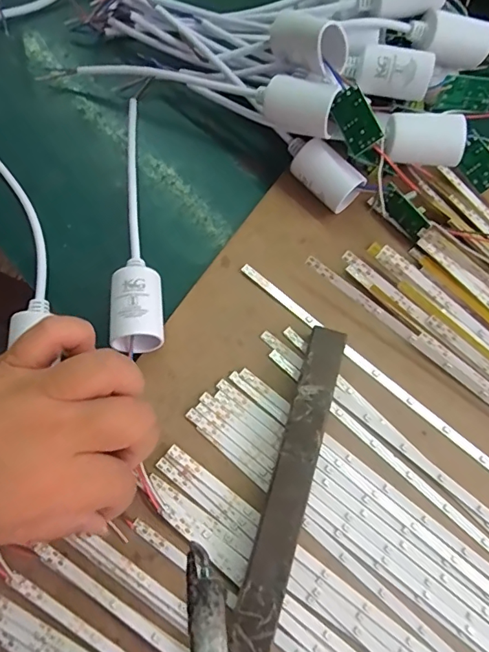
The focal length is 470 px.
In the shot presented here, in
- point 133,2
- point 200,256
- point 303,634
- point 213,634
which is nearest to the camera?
point 213,634

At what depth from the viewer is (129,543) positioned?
24.1 centimetres

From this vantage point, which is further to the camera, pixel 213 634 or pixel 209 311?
pixel 209 311

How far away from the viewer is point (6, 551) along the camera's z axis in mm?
236

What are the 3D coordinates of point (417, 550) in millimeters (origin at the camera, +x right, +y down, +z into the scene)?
(91, 118, 248)

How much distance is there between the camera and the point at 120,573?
23.5 centimetres

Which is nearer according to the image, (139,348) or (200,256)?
(139,348)

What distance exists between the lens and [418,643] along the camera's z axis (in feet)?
0.767

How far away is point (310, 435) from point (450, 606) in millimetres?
111

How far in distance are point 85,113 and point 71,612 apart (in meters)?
0.307

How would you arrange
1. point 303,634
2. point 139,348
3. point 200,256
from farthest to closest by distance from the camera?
1. point 200,256
2. point 139,348
3. point 303,634

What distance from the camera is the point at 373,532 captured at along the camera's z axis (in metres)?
0.250

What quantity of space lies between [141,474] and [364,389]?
0.134 m

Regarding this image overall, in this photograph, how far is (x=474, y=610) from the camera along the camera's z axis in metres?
0.241

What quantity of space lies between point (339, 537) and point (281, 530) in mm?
37

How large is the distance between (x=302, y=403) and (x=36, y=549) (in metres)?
0.154

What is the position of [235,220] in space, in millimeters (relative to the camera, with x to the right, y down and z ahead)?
(-6, -69, 307)

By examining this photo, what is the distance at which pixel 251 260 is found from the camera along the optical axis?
0.975ft

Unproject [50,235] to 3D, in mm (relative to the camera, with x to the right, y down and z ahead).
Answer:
(-122, -56, 294)

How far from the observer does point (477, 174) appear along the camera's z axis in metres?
0.312

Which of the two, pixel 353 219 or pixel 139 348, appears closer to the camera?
pixel 139 348

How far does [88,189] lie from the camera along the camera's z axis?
12.21 inches

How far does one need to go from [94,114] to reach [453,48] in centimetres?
24.1
